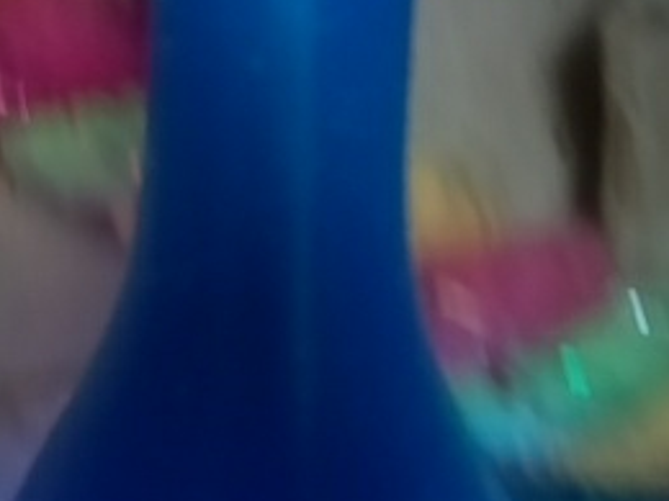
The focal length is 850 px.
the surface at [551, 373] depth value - 69 mm.
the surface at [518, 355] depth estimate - 68 mm.
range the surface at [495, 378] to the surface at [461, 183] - 15 mm.
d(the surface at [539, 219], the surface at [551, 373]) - 12 mm.
